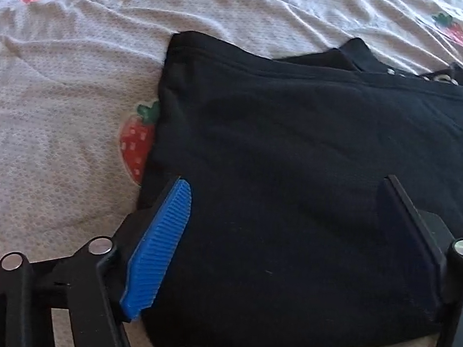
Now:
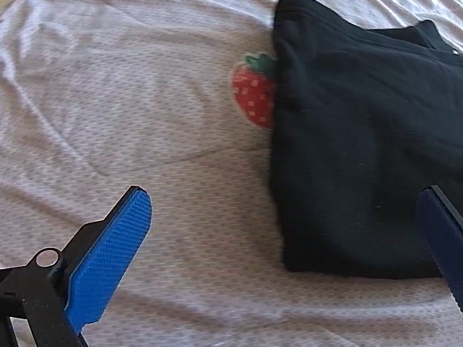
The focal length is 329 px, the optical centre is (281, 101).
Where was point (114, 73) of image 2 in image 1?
[12, 133]
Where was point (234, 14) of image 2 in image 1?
[133, 57]
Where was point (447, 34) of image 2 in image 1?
[386, 50]
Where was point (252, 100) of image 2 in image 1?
[139, 156]
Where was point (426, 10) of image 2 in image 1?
[360, 25]
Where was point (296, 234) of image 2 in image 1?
[154, 316]
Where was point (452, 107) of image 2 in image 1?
[375, 145]
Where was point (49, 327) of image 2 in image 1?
on the gripper
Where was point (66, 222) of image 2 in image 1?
out of view
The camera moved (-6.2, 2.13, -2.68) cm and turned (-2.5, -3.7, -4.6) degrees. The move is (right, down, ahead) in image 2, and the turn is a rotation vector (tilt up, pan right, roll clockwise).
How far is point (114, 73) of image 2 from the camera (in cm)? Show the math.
Match in image 1: (12, 133)
Lens distortion: too large to triangulate
Estimated depth ≈ 22.1 cm
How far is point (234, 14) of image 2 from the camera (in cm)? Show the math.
Match in image 1: (133, 57)
Lens distortion: too large to triangulate
Estimated depth ≈ 29.0 cm
